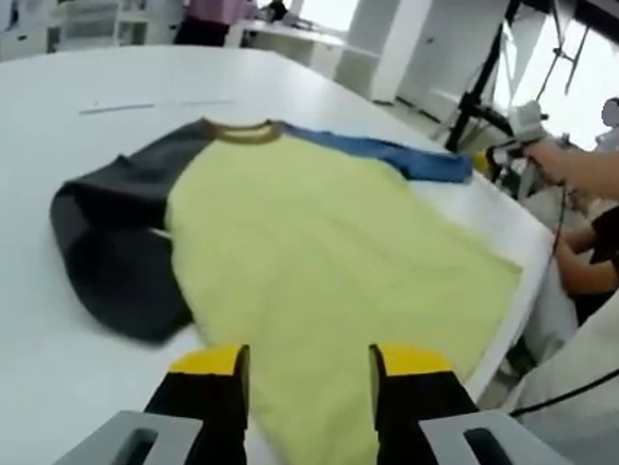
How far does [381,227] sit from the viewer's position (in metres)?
0.338

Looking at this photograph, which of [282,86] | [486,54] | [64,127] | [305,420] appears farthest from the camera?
[486,54]

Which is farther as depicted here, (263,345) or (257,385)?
(263,345)

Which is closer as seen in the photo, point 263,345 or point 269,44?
point 263,345

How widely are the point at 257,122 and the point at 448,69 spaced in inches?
182.59

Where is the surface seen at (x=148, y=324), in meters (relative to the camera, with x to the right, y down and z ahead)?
(-0.106, 0.062, 0.179)

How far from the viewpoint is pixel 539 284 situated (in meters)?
0.352

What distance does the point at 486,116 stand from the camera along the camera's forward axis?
0.717 metres

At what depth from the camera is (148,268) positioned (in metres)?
0.210

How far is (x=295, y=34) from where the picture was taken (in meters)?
2.470

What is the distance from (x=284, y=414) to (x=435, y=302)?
17.5 centimetres

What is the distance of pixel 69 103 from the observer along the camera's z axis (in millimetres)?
367

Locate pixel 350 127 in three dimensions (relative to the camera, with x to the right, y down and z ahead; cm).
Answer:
(8.2, -20.7, 58.1)

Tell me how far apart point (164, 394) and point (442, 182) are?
52.9 centimetres

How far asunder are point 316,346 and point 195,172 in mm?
225

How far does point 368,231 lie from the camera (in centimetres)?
32.3

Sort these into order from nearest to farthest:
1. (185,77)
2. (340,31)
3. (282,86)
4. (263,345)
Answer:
(263,345), (185,77), (282,86), (340,31)

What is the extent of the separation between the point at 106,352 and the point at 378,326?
0.653 ft

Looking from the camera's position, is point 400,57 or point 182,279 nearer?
point 182,279

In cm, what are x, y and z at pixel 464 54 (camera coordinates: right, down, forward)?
(231.3, -261.1, 359.9)

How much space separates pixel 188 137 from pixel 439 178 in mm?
412

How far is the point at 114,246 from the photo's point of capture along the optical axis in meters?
0.209

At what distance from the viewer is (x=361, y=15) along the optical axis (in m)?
3.546
